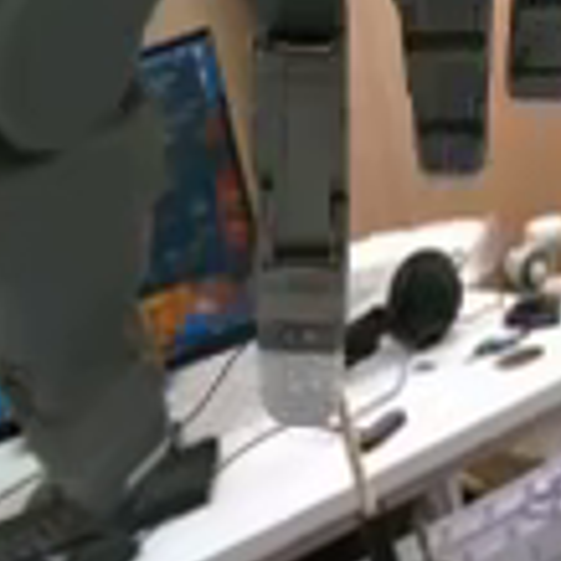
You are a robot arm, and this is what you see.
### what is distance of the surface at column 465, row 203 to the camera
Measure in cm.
269.5 centimeters.

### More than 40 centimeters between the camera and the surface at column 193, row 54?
Yes.

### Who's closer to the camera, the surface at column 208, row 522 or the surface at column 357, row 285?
The surface at column 208, row 522.

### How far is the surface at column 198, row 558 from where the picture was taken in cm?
63.0 centimeters.

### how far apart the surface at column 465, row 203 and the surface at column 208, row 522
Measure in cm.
218.5 centimeters.

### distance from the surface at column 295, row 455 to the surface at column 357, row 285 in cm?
35.6 centimeters.

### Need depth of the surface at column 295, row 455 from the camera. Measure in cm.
77.8 centimeters.

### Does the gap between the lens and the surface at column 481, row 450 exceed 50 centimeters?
Yes.

